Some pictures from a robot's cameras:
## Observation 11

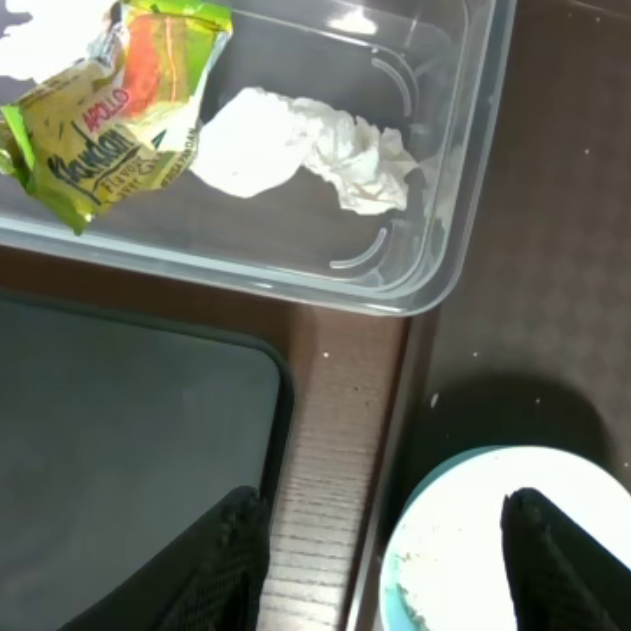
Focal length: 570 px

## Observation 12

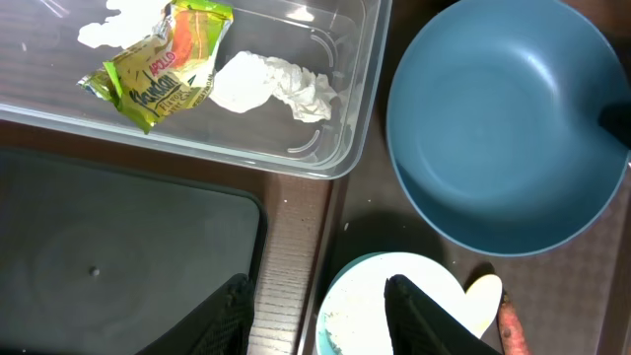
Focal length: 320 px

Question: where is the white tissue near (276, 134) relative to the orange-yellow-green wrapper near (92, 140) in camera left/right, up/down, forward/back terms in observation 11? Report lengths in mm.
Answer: 64 mm right; 11 mm up; 28 mm forward

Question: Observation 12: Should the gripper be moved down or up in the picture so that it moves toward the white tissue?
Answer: up

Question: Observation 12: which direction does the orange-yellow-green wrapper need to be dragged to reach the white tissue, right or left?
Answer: right

